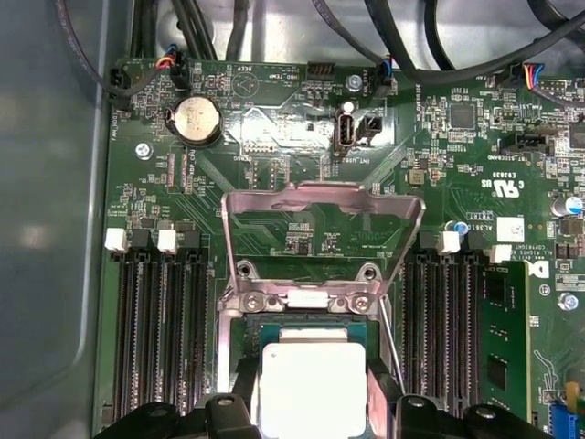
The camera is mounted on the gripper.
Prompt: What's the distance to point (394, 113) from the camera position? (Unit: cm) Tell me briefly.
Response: 16.9 cm.

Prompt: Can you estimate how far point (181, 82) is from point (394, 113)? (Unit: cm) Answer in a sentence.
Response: It's about 9.8 cm.

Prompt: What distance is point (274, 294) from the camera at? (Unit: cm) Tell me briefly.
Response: Close to 15.5 cm.

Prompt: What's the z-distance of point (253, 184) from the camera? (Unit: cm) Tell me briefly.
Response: Looks like 16.4 cm.

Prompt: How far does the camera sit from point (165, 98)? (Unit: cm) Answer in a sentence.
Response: Its depth is about 16.5 cm.

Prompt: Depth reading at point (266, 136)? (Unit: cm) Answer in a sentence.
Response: Its depth is about 16.5 cm.

